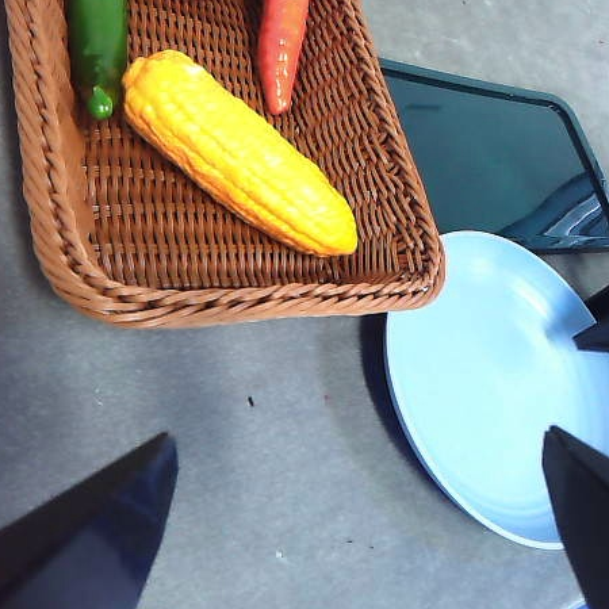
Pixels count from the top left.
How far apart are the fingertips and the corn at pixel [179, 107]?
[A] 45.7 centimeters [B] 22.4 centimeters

B

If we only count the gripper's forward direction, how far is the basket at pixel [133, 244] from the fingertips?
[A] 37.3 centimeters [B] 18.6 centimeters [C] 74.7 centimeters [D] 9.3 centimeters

B

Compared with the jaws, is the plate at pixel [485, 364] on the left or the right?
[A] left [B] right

B

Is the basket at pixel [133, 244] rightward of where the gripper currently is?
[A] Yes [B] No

B

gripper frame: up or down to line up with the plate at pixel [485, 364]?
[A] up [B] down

B

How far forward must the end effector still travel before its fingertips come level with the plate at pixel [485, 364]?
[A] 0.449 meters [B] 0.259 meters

B

